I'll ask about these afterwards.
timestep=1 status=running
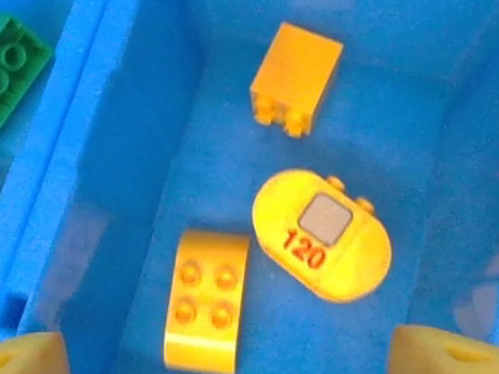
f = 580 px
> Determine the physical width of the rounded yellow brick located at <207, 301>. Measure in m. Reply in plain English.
That'd be about 0.032m.
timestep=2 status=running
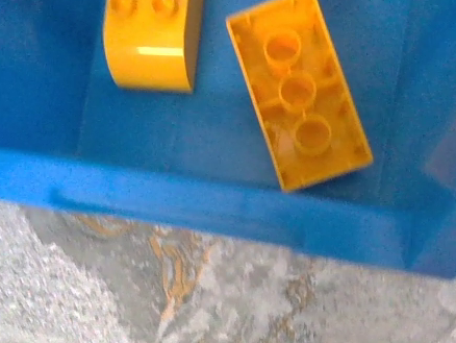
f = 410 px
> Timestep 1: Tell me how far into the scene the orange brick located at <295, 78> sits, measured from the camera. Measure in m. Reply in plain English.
Close to 0.271m.
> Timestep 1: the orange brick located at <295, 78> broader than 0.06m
no
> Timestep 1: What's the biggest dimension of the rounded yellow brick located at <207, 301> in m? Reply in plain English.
0.060m end to end.
